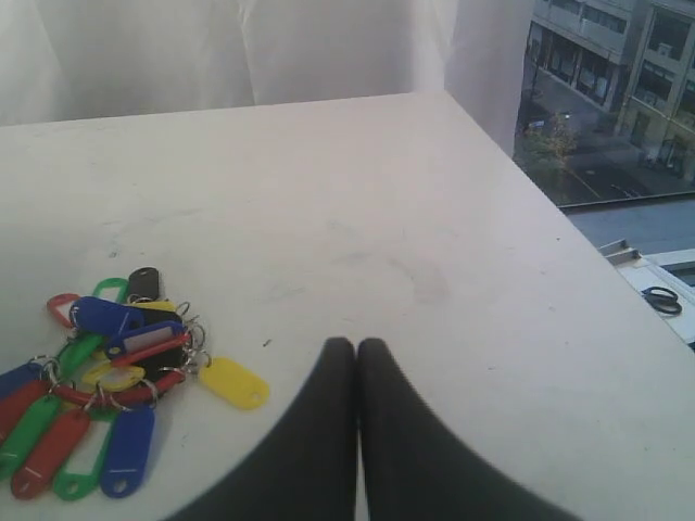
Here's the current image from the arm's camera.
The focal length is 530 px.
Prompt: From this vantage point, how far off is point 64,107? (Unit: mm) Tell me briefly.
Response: The camera sees point 64,107 at a depth of 734 millimetres.

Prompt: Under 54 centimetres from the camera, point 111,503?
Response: yes

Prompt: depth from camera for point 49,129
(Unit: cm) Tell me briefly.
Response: Point 49,129 is at a depth of 67.4 centimetres.

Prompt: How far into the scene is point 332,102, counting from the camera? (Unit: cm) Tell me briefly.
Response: Point 332,102 sits 72.2 centimetres from the camera.

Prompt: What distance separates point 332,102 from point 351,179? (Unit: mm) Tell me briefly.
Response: In the real scene, point 332,102 and point 351,179 are separated by 220 millimetres, point to point.

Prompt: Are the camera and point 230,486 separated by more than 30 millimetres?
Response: yes

